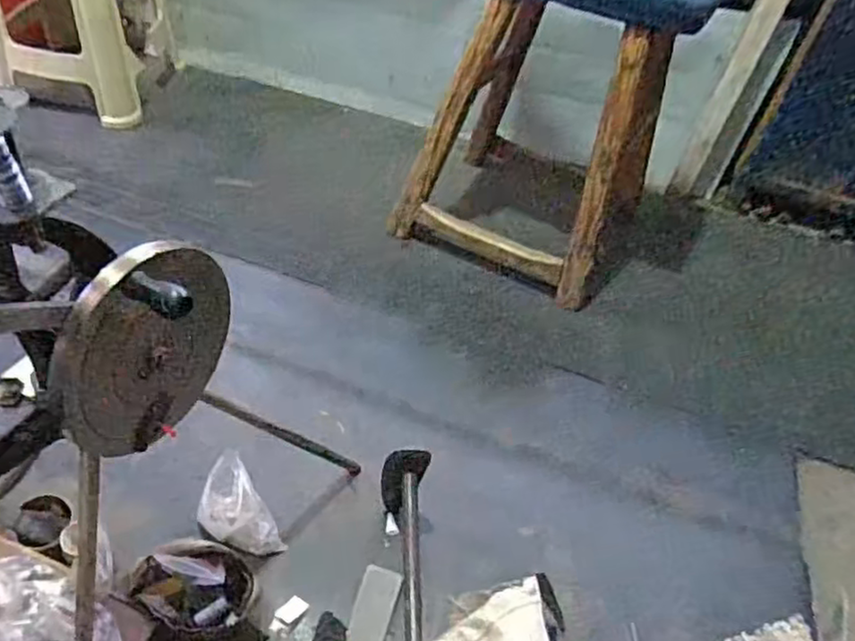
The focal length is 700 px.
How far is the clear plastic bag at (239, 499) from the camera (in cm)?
90.6
